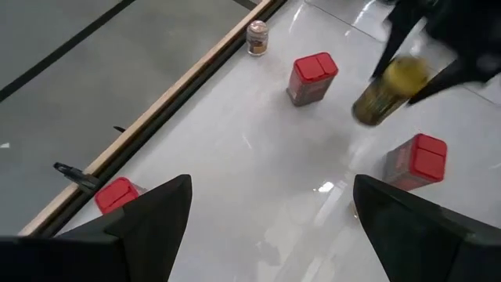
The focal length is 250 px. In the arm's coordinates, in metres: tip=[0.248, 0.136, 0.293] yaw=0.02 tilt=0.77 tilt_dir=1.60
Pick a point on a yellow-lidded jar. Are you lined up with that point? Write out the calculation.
Yellow-lidded jar: pixel (392, 88)
Going straight down, the gripper lands at: (261, 236)
Error right in the image ≈ 0.152 m
Error up in the image ≈ 0.150 m
Image right, in the arm's axes = (cos(yaw), sin(yaw)) = (cos(0.02), sin(0.02)) = (1.000, 0.020)
Image up, in the arm's axes = (-sin(yaw), cos(yaw)) = (-0.020, 1.000)
Move = error right × image right + error up × image up = 0.152 × (1.000, 0.020) + 0.150 × (-0.020, 1.000) = (0.149, 0.153) m
Goal = tip + move = (0.248, 0.136) + (0.149, 0.153) = (0.397, 0.289) m
Distance to move = √(0.149² + 0.153²) = 0.214 m
Lined up (within 0.02 m)? 0.214 ≥ 0.02, so no
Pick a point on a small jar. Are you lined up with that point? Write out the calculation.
Small jar: pixel (256, 28)
Going straight down, the gripper lands at: (261, 236)
Error right in the image ≈ -0.005 m
Error up in the image ≈ 0.352 m
Image right, in the arm's axes = (cos(yaw), sin(yaw)) = (cos(0.02), sin(0.02)) = (1.000, 0.020)
Image up, in the arm's axes = (-sin(yaw), cos(yaw)) = (-0.020, 1.000)
Move = error right × image right + error up × image up = -0.005 × (1.000, 0.020) + 0.352 × (-0.020, 1.000) = (-0.012, 0.352) m
Goal = tip + move = (0.248, 0.136) + (-0.012, 0.352) = (0.236, 0.488) m
Distance to move = √((-0.012)² + 0.352²) = 0.352 m
Lined up (within 0.02 m)? 0.352 ≥ 0.02, so no
